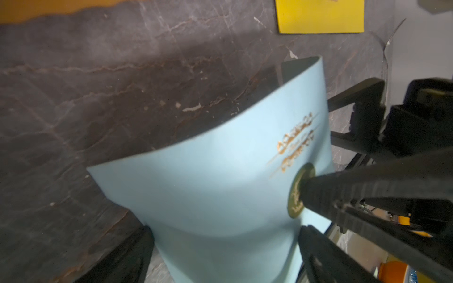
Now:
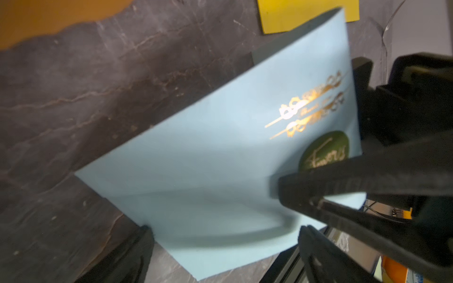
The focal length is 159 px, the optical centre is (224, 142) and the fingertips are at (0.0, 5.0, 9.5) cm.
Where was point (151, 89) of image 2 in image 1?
[180, 69]
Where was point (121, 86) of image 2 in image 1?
[155, 63]
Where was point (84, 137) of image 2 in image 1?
[120, 105]
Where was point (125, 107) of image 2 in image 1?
[156, 82]
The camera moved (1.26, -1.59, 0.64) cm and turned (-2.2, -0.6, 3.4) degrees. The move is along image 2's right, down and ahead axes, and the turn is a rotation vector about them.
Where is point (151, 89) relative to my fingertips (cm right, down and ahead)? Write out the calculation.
Match in image 1: (180, 69)
Lens distortion: small
Without the rotation = (180, 69) rotated by (2.2, 0.6, -3.4) degrees = (177, 64)
Parallax in x = 177 - 151 = 26 px
Pixels from centre = 177 - 224 = -47 px
Depth = (focal length × move right - pixels from centre × move ahead) / parallax = (159 × 1.26 - (-47) × 0.64) / 26 = (200.34 - (-30.08)) / 26 = 230.42 / 26 = 8.9 cm
Right of the camera ≈ -4.1 cm
Down from the camera ≈ -2.8 cm
Offset = (right, down, depth) - fingertips = (-4.1, -2.8, 8.9) - (0.0, 5.0, 9.5) = (-4.1, -7.8, -0.6) cm
If I closed now, would that point be between the fingertips? no
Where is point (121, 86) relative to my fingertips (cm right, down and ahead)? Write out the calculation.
Match in image 1: (155, 63)
Lens distortion: small
Without the rotation = (155, 63) rotated by (2.2, 0.6, -3.4) degrees = (151, 60)
Parallax in x = 151 - 121 = 30 px
Pixels from centre = 151 - 224 = -73 px
Depth = (focal length × move right - pixels from centre × move ahead) / parallax = (159 × 1.26 - (-73) × 0.64) / 30 = (200.34 - (-46.72)) / 30 = 247.06 / 30 = 8.2 cm
Right of the camera ≈ -5.4 cm
Down from the camera ≈ -2.7 cm
Offset = (right, down, depth) - fingertips = (-5.4, -2.7, 8.2) - (0.0, 5.0, 9.5) = (-5.4, -7.7, -1.3) cm
If I closed now, would that point be between the fingertips? no
